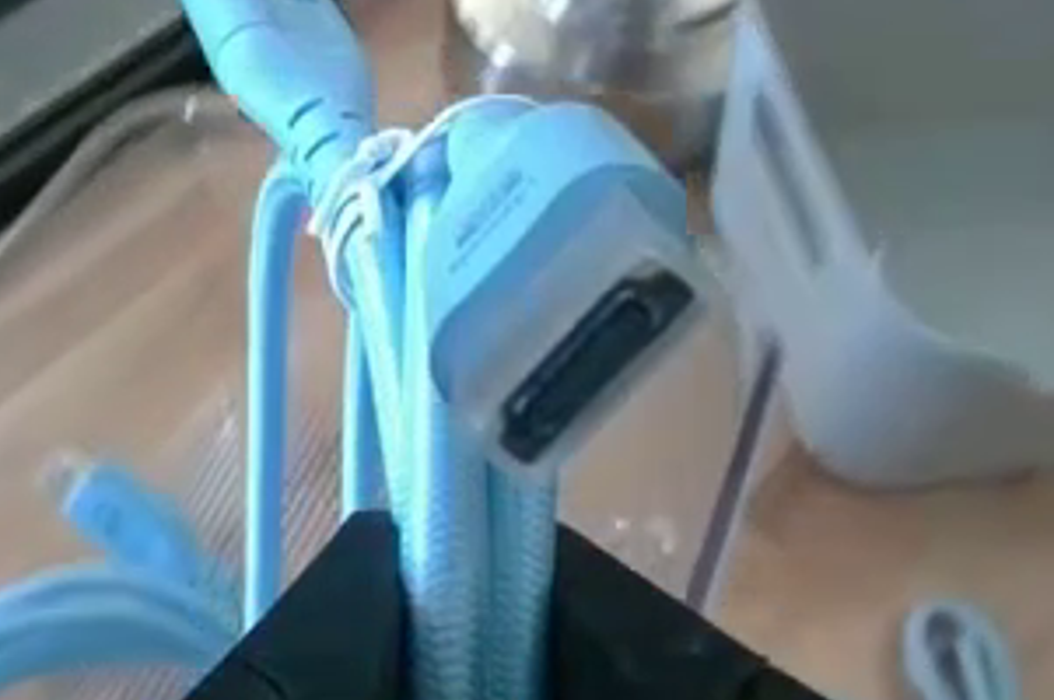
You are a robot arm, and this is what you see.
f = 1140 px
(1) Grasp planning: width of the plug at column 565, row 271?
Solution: About 2.3 centimetres.
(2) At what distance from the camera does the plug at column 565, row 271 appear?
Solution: The plug at column 565, row 271 sits about 8.4 centimetres away.
